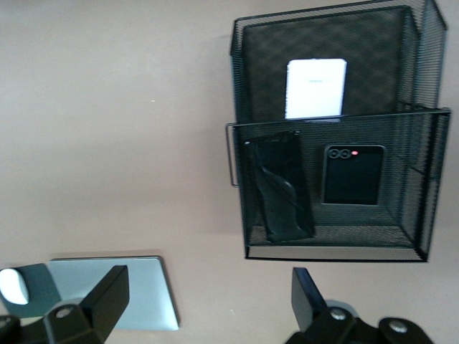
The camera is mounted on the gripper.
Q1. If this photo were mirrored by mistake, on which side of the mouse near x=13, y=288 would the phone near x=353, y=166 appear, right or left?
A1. left

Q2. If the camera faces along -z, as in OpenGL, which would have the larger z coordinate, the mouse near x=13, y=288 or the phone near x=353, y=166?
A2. the phone

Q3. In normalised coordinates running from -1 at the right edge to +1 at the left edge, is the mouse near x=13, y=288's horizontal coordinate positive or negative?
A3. positive

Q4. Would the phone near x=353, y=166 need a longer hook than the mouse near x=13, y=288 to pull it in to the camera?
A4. no

